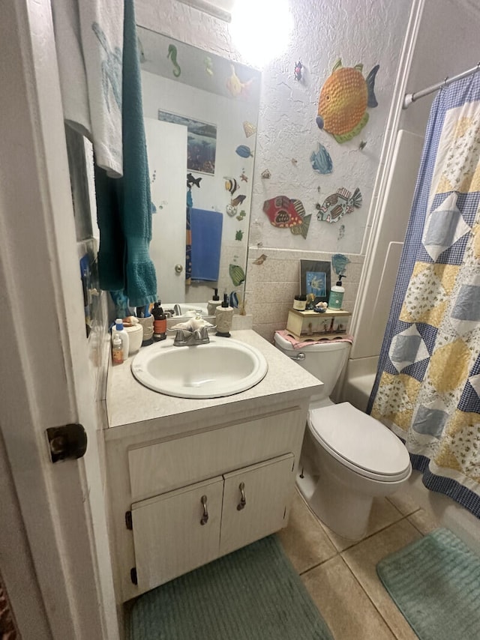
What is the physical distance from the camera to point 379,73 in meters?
1.24

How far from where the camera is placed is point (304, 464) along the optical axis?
1450 mm

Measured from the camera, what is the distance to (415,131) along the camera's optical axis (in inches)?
53.6

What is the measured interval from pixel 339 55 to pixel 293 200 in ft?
1.99

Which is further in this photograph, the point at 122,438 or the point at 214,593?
the point at 214,593

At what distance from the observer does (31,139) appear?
0.76 feet

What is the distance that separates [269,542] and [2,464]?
121 cm

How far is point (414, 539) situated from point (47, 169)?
1.75 metres

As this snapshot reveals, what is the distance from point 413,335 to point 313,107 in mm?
1139

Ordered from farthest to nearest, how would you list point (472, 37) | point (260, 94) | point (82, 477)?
point (472, 37) → point (260, 94) → point (82, 477)

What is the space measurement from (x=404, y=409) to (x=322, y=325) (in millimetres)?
593

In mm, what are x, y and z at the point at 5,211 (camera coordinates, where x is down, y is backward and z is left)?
(-93, -231, 202)

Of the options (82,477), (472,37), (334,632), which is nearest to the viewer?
(82,477)

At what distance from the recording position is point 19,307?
0.84 ft

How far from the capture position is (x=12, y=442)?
28cm

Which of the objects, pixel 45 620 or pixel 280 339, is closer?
pixel 45 620

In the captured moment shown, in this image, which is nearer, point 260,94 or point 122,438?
point 122,438

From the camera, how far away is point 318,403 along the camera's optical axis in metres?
1.46

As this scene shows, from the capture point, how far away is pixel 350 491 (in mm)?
1130

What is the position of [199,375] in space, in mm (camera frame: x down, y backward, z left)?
(224, -1072, 161)

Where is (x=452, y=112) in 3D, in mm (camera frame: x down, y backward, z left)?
(-868, -1120, -890)

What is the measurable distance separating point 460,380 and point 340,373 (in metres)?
0.56

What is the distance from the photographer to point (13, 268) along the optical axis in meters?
0.25
